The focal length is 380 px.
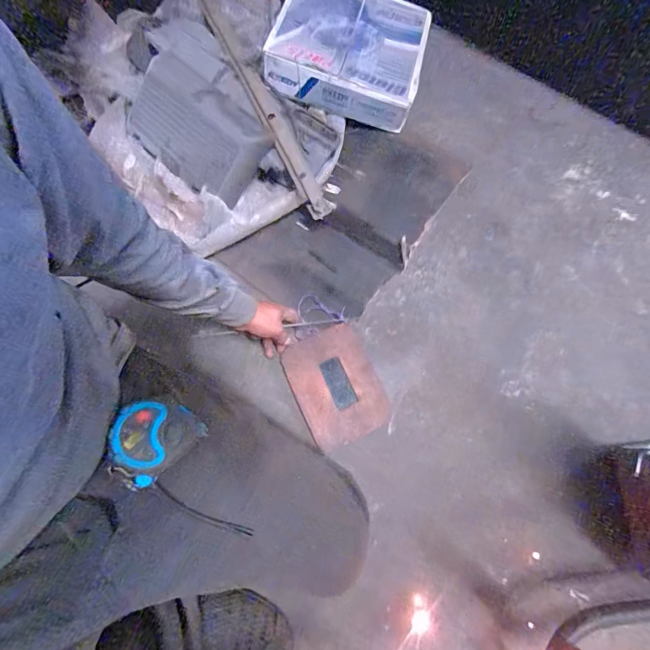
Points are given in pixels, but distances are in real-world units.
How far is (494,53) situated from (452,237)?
56.0cm

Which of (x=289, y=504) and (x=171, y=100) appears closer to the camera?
(x=289, y=504)

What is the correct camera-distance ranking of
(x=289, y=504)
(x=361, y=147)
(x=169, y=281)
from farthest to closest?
(x=361, y=147) > (x=169, y=281) > (x=289, y=504)

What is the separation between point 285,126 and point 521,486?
86.9 centimetres

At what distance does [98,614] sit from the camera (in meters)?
0.338

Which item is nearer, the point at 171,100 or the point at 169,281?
the point at 169,281

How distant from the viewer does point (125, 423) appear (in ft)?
1.300

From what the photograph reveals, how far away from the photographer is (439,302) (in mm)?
812

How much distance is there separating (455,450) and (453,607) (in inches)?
9.93

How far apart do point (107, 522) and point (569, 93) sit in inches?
49.65

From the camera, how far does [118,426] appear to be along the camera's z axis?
15.52 inches

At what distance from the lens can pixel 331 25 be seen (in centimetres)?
91.5

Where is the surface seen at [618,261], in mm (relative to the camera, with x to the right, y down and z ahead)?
(643, -140, 835)

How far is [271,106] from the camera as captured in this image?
869 mm

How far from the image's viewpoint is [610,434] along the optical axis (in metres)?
0.715

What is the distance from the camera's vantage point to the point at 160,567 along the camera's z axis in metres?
0.381

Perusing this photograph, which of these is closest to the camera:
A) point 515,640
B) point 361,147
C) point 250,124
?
point 515,640

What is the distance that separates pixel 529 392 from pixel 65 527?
752mm

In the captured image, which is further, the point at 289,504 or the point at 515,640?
the point at 515,640

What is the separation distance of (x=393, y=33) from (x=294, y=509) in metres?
1.092

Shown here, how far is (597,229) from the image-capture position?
86.4cm

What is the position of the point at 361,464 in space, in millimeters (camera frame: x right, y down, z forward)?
(68, 256, 699)

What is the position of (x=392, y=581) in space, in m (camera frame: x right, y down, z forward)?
(0.115, 0.437, 0.647)
